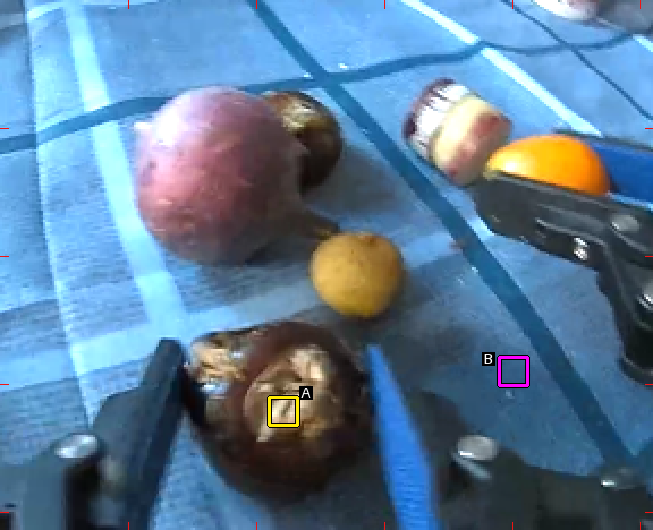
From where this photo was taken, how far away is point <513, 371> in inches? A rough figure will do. 6 in
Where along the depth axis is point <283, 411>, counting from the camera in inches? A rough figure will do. 4 in
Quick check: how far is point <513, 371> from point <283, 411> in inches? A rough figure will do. 3 in
